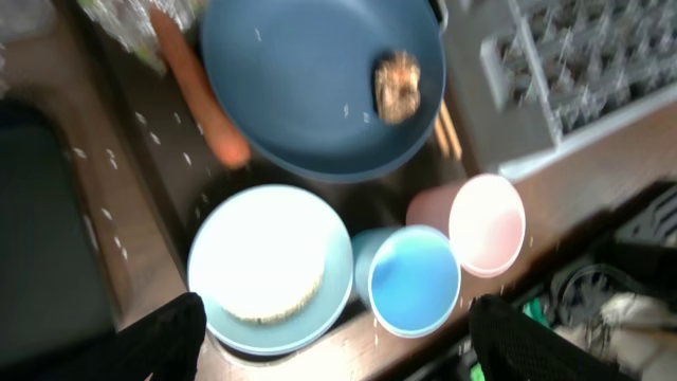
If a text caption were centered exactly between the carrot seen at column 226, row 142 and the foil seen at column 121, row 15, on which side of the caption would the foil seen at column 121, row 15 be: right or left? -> Left.
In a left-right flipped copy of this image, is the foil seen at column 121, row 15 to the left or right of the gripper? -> Right.
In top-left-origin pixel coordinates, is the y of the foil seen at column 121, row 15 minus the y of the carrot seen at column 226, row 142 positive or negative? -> Negative.
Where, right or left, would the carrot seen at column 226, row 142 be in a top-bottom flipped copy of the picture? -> Left.
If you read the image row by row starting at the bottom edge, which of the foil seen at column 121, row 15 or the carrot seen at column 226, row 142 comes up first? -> The carrot.
